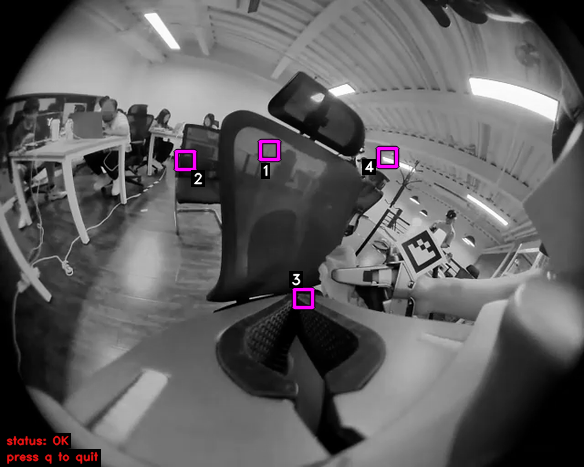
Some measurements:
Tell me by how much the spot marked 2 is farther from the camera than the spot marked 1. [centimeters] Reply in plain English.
71cm.
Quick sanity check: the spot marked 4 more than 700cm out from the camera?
no
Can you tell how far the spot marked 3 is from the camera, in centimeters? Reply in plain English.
It's 10cm away.
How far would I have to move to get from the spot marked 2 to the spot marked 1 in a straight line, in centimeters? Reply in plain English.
My estimate is 126cm.
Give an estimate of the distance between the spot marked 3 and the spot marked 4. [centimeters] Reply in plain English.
~525cm
